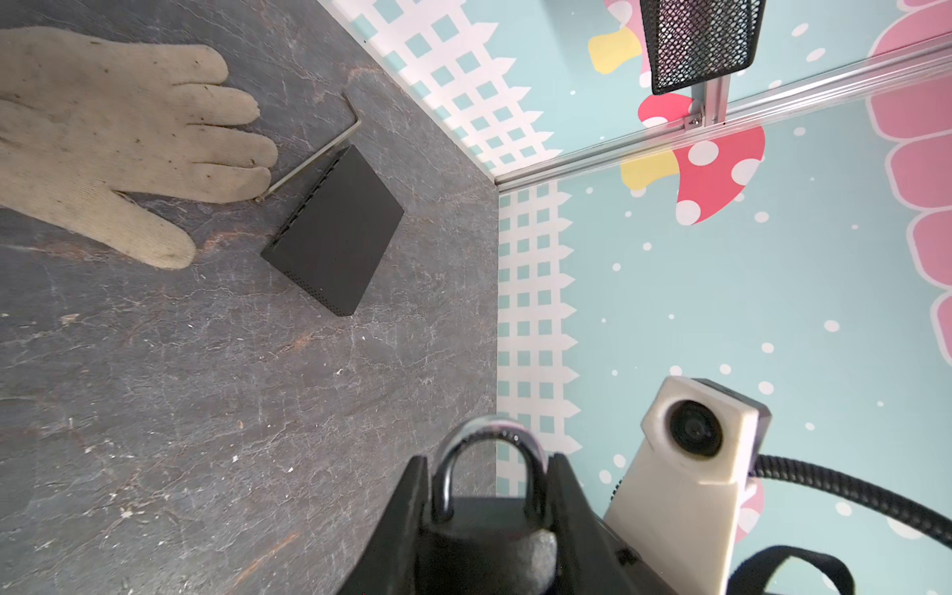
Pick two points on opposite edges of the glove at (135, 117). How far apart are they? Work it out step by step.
True span ≈ 14.8 cm
Opposite edges: (120, 251), (144, 44)
Span in pixels = √((144 - 120)² + (251 - 44)²) = 208 px
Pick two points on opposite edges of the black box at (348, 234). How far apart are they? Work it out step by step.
True span ≈ 9.9 cm
Opposite edges: (305, 200), (380, 259)
Span in pixels = √((380 - 305)² + (259 - 200)²) = 95 px
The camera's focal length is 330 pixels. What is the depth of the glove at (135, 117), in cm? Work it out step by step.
Distance from the camera = focal length × true span / span in pixels = 330 × 14.8 / 208 = 23.5 cm
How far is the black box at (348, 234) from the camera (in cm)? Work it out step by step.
Distance from the camera = focal length × true span / span in pixels = 330 × 9.9 / 95 = 34.4 cm
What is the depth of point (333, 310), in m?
0.37
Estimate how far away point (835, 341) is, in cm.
47.6
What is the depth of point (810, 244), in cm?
51.4
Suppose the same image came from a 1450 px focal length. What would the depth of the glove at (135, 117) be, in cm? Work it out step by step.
Distance from the camera = focal length × true span / span in pixels = 1450 × 14.8 / 208 = 103.2 cm
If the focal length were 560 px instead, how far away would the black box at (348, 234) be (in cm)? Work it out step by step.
Distance from the camera = focal length × true span / span in pixels = 560 × 9.9 / 95 = 58.4 cm
